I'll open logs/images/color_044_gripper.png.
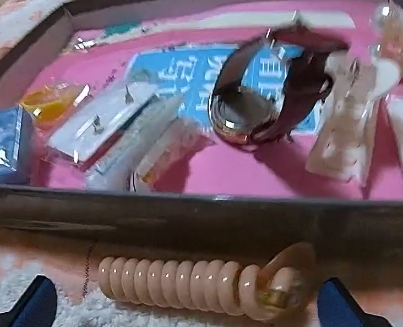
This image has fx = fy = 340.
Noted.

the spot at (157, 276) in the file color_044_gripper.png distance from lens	4.4 in
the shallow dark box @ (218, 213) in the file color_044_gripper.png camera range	3.9 in
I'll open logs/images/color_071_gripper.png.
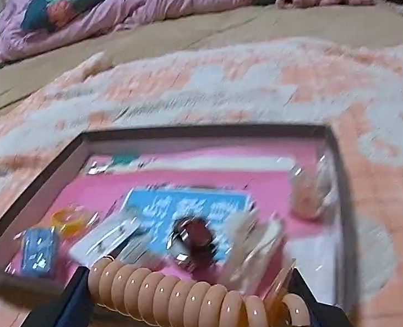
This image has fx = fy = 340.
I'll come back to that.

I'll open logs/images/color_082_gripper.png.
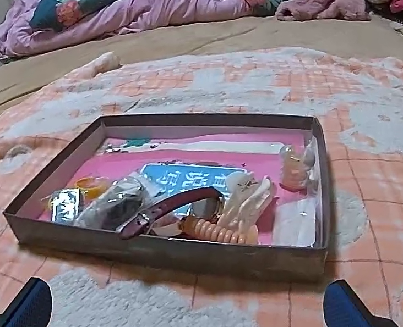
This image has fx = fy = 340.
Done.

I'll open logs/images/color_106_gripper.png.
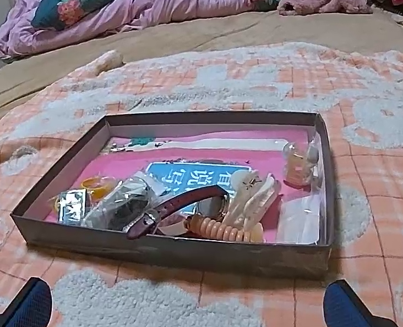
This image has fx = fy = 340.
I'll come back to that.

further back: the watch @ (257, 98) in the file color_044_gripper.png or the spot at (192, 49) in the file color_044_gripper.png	the spot at (192, 49) in the file color_044_gripper.png
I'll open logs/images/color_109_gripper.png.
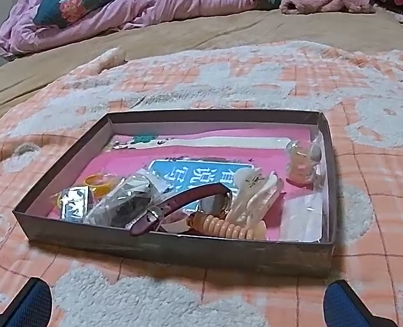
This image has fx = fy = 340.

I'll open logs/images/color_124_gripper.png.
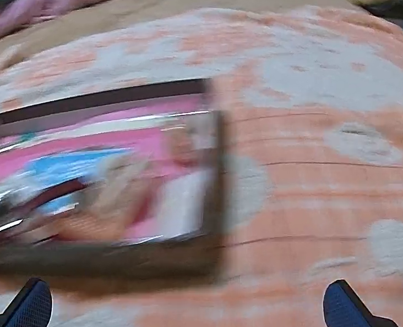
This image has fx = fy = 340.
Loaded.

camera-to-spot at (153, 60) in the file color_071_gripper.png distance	32.3 in
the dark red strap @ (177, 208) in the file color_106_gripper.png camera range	11.3 in
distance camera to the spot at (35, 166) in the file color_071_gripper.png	16.9 in
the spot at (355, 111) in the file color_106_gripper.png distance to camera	18.9 in
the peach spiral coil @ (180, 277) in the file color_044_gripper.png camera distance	4.3 in
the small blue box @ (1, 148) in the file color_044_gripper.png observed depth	5.9 in
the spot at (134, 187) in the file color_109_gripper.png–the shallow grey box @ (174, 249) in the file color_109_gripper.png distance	2.9 in
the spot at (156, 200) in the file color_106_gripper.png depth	12.4 in
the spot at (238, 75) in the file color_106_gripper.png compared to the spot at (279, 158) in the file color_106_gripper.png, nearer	the spot at (279, 158) in the file color_106_gripper.png
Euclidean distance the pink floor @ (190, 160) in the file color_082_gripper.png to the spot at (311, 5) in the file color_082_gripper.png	51.1 in
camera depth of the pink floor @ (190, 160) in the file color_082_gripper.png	16.1 in
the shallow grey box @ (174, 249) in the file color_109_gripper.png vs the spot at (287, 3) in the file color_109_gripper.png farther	the spot at (287, 3) in the file color_109_gripper.png
